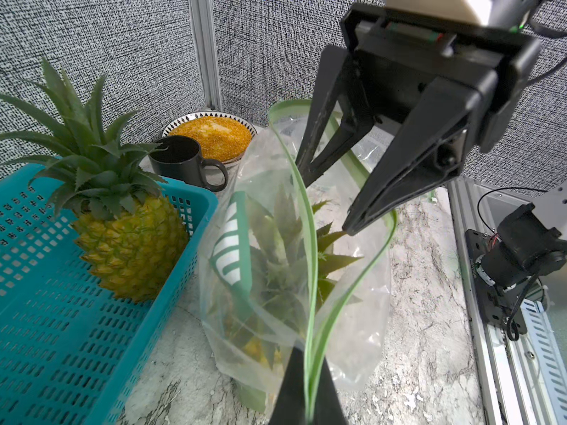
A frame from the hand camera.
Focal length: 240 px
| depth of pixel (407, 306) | 371 mm. |
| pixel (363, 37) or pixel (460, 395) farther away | Pixel (460, 395). |
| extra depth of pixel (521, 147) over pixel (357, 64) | 394 mm. |
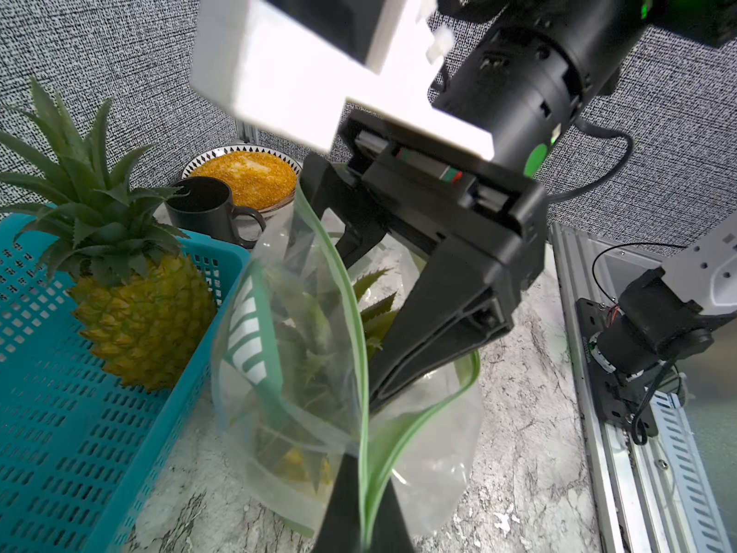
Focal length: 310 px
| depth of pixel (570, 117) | 132 mm. |
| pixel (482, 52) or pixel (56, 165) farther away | Pixel (56, 165). |
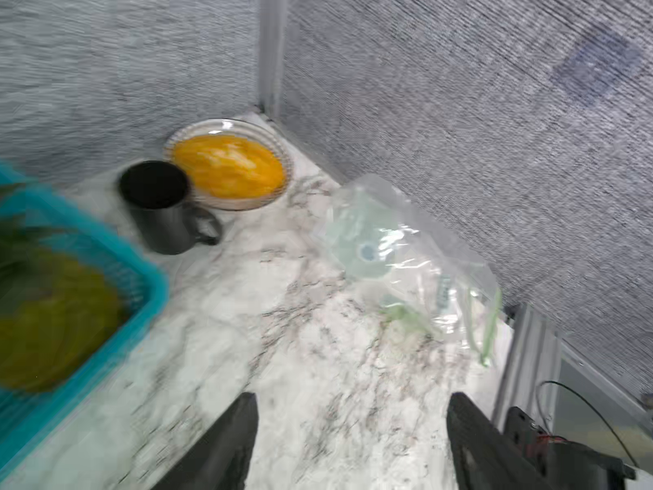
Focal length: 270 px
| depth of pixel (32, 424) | 218 mm. |
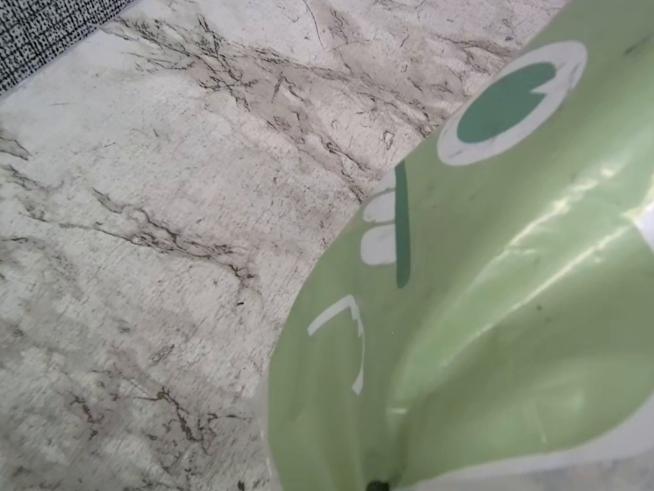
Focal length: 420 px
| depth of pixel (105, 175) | 248 mm. |
